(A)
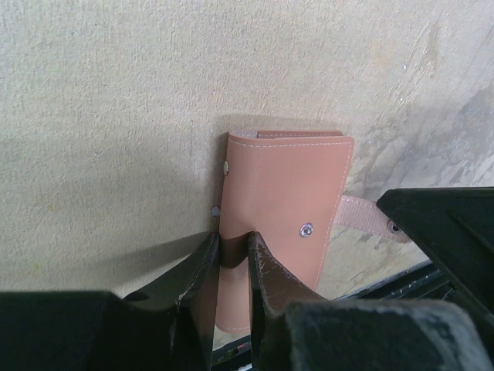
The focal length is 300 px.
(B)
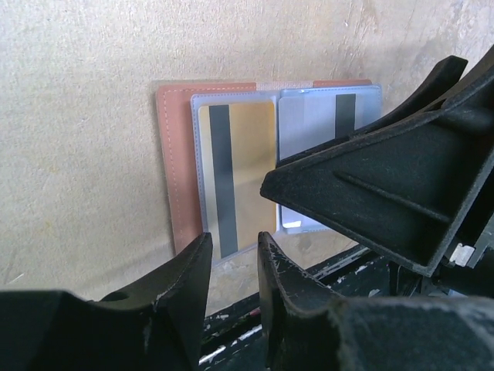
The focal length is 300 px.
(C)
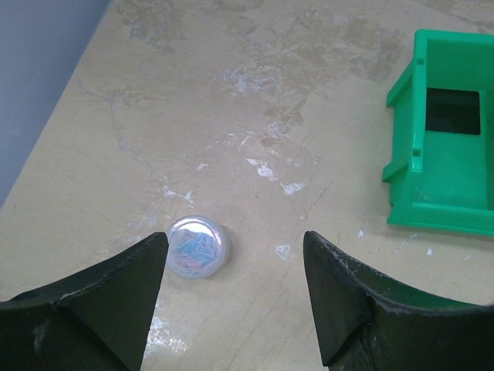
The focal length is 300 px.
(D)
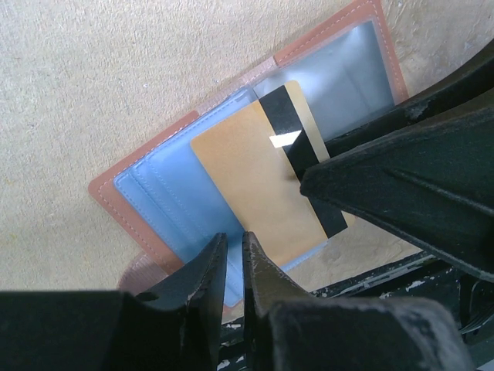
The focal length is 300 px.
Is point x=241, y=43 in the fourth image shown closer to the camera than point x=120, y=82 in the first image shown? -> No.
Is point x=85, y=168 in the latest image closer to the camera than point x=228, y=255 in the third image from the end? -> Yes.
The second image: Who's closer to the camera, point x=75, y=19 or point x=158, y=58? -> Point x=75, y=19.
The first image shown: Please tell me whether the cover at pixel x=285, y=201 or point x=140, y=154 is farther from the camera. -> The cover at pixel x=285, y=201.
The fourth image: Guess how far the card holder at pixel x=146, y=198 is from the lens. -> 0.137 meters.
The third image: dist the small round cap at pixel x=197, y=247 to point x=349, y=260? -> 0.197 meters.
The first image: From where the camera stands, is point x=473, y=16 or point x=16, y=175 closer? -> Point x=16, y=175.
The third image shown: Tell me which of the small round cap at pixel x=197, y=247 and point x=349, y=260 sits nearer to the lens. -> Point x=349, y=260.
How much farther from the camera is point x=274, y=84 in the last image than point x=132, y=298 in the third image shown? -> 0.042 meters.
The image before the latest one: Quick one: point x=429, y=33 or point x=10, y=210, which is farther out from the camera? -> Point x=10, y=210.
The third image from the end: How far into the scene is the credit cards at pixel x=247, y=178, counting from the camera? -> 0.176 meters.
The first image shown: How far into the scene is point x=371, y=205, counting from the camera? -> 0.180 meters.
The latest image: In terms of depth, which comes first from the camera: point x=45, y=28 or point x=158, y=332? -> Point x=158, y=332.
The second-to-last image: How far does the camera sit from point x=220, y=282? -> 0.321 meters.
